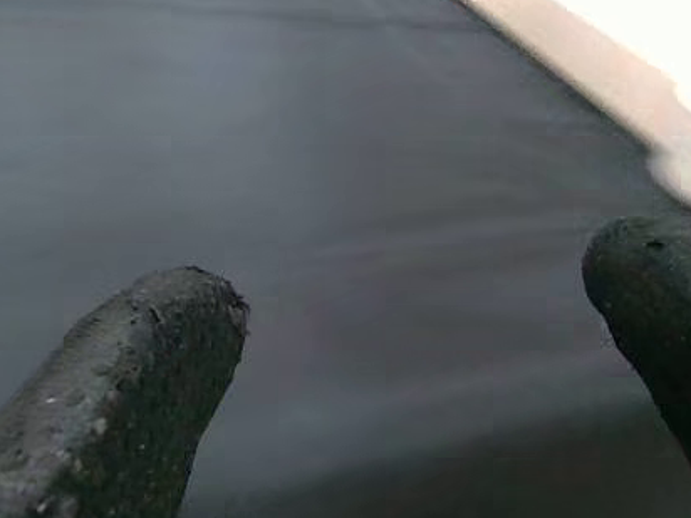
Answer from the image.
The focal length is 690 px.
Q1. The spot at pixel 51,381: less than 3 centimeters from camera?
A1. No

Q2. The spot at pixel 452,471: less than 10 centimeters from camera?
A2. No

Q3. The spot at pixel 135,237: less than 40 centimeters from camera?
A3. Yes

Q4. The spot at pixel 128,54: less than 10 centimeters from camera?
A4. No

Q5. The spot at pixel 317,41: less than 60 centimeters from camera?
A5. Yes

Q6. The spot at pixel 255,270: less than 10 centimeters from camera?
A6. No

